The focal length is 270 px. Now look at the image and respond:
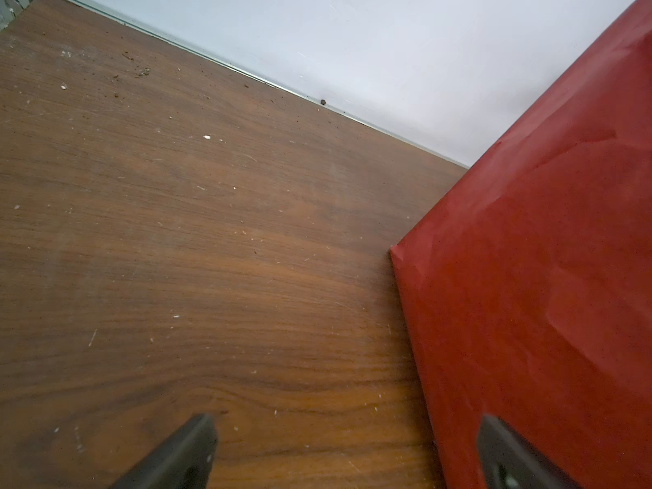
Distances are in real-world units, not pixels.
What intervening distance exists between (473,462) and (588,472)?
0.221 ft

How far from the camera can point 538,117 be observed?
160mm

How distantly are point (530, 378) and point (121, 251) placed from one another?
253 millimetres

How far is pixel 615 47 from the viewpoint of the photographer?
0.128 metres

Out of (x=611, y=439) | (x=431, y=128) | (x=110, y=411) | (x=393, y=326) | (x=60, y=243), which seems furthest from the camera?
(x=431, y=128)

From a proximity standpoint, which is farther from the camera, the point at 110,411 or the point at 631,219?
the point at 110,411

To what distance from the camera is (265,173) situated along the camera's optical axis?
0.917 ft

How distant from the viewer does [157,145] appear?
24.7cm

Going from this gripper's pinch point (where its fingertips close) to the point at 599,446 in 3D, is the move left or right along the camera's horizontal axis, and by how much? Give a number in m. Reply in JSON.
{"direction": "right", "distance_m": 0.107}

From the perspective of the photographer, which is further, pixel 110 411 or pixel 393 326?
pixel 393 326

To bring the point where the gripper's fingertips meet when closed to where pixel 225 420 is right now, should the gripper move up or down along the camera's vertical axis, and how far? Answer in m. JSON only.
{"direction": "down", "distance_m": 0.041}

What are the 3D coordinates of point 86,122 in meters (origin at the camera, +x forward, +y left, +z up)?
(0.233, 0.189, 0.091)

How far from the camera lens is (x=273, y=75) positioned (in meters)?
0.392

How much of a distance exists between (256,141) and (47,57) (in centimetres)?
17.6

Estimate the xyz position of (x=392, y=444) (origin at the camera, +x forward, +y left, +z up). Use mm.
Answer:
(183, -46, -130)

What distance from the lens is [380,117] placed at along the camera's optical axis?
457 millimetres

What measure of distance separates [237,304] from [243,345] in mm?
28

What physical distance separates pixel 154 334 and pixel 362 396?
5.56 inches

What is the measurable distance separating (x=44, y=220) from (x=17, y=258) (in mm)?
26

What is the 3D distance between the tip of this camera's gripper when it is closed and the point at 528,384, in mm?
108

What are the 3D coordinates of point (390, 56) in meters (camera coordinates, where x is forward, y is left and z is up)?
(0.395, -0.094, 0.250)

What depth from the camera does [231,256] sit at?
21.5cm

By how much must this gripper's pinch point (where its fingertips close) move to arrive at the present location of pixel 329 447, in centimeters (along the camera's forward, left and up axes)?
(7.5, 0.3, -6.6)

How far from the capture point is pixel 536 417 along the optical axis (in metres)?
0.127

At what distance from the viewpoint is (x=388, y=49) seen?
1.275 ft

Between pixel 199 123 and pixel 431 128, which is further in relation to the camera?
pixel 431 128

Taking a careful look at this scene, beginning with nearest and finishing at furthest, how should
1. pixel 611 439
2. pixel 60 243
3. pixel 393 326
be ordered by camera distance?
pixel 611 439, pixel 60 243, pixel 393 326
